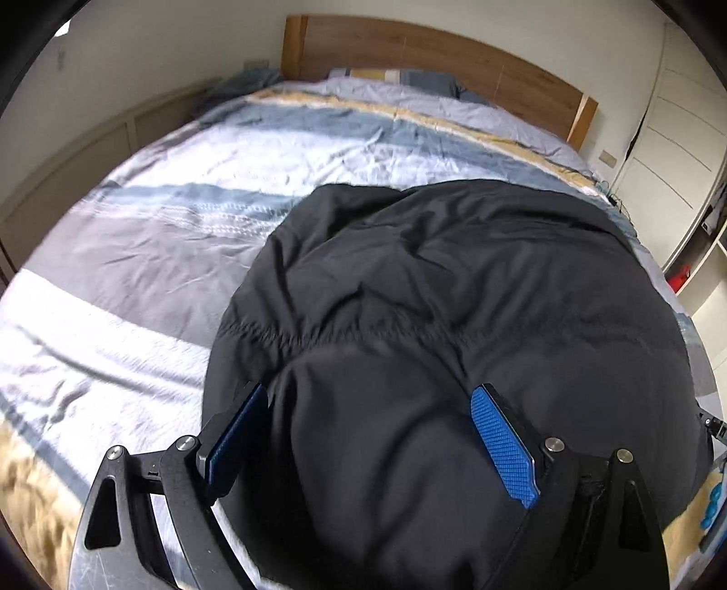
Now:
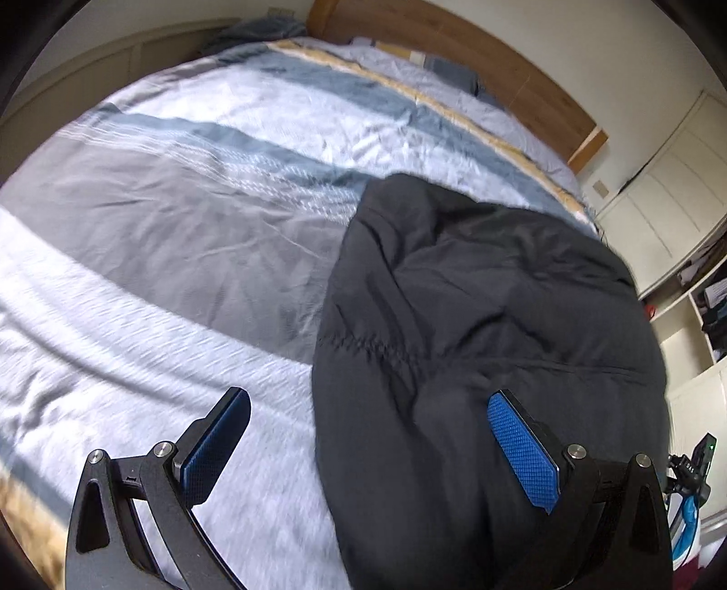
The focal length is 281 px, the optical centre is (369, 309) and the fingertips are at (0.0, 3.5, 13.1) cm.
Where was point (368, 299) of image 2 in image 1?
[254, 295]
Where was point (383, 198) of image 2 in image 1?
[295, 212]
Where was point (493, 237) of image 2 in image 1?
[396, 219]
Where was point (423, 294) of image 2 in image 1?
[300, 285]
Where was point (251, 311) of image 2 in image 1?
[208, 323]
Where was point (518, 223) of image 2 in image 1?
[434, 198]
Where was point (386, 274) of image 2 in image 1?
[273, 274]
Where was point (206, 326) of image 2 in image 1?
[177, 338]
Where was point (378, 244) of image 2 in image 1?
[277, 252]
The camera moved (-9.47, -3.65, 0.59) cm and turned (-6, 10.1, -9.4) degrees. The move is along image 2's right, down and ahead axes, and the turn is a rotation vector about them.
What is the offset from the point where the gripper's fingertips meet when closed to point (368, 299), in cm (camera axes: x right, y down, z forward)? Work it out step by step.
Match in image 1: (254, 295)
Lens distortion: small
With the camera's turn undone = (254, 295) rotated by (6, -10.1, 9.4) degrees = (196, 237)
Disparity in x = 196 - 368 = -172 px
Pixels from centre = 196 - 369 = -173 px
Depth = (focal length * move right - pixels from centre * move ahead) / disparity = (281 * (-9.47) - (-173) * 0.59) / (-172) = (-2661.07 - (-102.07)) / (-172) = -2559 / (-172) = 14.9 cm
Right of the camera = (x - centre x) * depth / focal length = (368 - 369) * 14.9 / 281 = -0.1 cm
Down from the camera = (y - centre y) * depth / focal length = (299 - 309) * 14.9 / 281 = -0.5 cm
Offset = (right, down, depth) - fingertips = (-0.1, -0.5, 14.9) - (0.0, 3.5, 13.1) = (-0.1, -4.0, 1.8) cm
Is that point where the fingertips would close? no
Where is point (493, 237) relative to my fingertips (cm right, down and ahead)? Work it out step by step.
Match in image 1: (396, 219)
Lens distortion: too large to triangulate
Depth by eye ≈ 19.2 cm
Right of the camera ≈ 9.4 cm
Down from the camera ≈ -5.4 cm
Offset = (right, down, depth) - fingertips = (9.4, -5.4, 19.2) - (0.0, 3.5, 13.1) = (9.4, -8.9, 6.1) cm
Is that point where the fingertips would close? no
